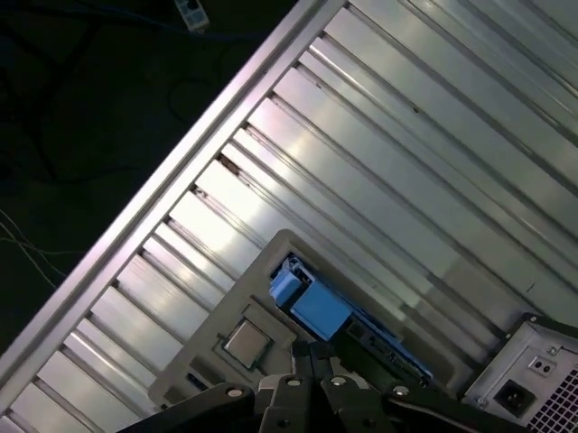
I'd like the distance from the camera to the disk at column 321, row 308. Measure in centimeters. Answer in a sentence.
Relative to the camera, the disk at column 321, row 308 sits at a depth of 19.0 centimeters.
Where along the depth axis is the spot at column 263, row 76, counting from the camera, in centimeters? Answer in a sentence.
The spot at column 263, row 76 sits 35.9 centimeters from the camera.
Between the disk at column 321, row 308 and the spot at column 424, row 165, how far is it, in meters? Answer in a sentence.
The distance separating the spot at column 424, row 165 and the disk at column 321, row 308 is roughly 0.228 meters.
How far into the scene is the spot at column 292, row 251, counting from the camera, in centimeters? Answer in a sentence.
Relative to the camera, the spot at column 292, row 251 sits at a depth of 33.5 centimeters.
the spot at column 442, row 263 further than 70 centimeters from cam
no
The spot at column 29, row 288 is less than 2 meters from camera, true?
yes
